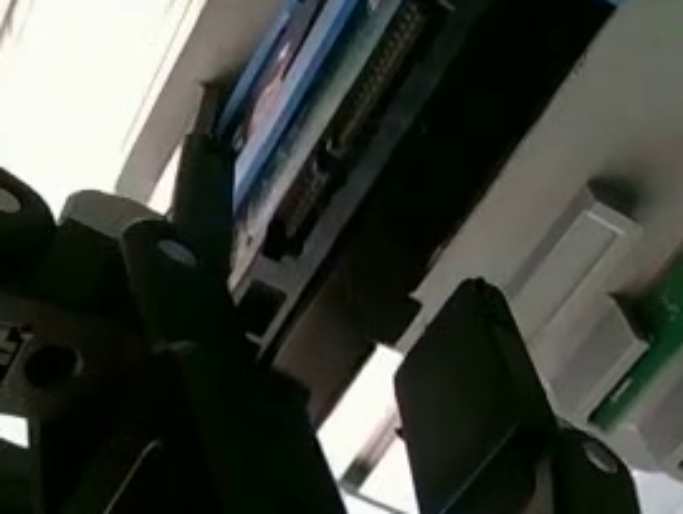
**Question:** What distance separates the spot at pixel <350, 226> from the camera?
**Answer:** About 134mm

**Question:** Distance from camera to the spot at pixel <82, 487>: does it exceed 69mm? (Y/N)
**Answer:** Y

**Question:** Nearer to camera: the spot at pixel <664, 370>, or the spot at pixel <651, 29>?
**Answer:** The spot at pixel <651, 29>

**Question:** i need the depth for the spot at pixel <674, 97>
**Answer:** About 283mm

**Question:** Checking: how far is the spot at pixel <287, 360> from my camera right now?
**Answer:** About 143mm

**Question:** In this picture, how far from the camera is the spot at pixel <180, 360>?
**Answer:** About 91mm

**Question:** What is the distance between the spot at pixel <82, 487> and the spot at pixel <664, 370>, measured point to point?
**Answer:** About 254mm

